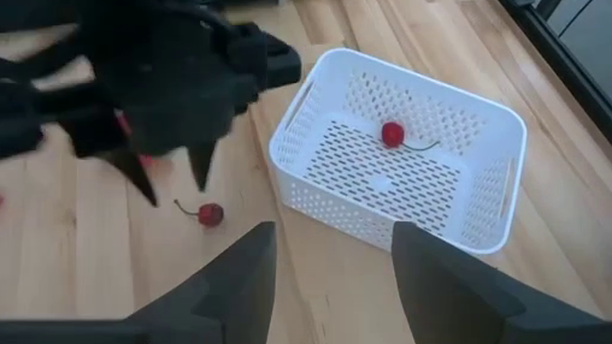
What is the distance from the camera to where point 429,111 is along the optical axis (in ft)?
1.249

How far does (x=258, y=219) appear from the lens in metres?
0.369

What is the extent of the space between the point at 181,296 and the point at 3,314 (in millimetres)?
350

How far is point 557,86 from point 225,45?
18.05 inches

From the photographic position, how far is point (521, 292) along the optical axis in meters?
0.066

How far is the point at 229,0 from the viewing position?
49.9cm

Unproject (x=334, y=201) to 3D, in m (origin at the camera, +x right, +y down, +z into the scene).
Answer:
(0.022, 0.023, 0.305)

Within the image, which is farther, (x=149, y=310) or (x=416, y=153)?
(x=416, y=153)

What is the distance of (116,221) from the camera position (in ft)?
1.176

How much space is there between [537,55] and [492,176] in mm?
232

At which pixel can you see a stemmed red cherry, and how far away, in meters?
[210, 213], 0.354 meters

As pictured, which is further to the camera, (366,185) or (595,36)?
(595,36)

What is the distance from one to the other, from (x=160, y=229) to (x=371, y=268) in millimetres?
196

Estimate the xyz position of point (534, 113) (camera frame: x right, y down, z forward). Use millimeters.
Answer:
(267, -68, 456)

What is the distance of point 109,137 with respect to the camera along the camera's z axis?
21.4 centimetres

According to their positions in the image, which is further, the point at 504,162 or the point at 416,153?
the point at 416,153

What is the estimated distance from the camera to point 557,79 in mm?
484

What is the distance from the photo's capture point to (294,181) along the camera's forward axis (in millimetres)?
309
